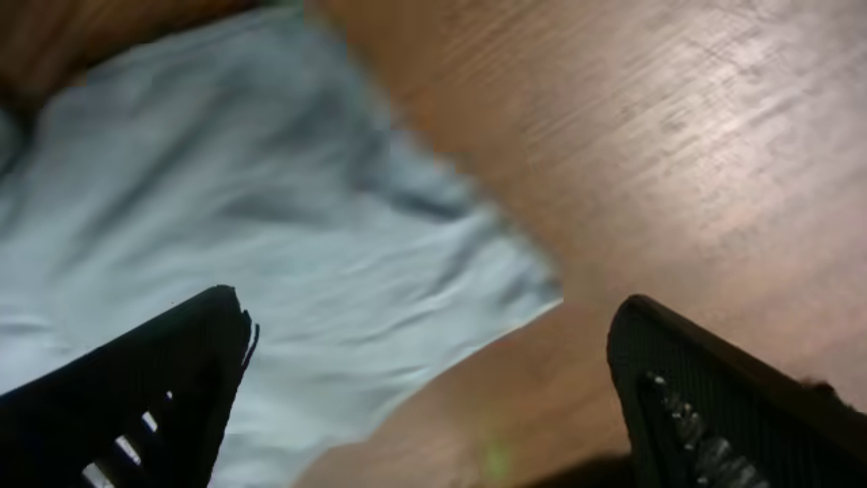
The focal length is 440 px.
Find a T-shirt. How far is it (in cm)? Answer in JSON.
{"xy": [244, 232], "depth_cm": 16.4}
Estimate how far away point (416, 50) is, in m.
0.13
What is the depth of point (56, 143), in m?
0.14
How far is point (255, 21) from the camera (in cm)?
12.6
